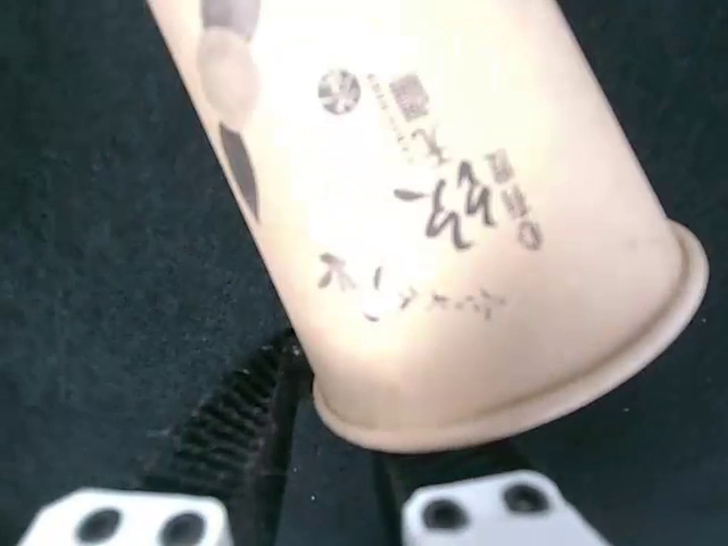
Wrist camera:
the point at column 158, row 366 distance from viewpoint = 5.8 in
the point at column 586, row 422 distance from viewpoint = 6.8 in
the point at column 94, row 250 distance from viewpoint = 5.5 in
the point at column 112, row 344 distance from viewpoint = 5.7 in
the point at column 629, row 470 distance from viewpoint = 7.1 in
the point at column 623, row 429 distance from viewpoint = 6.9 in
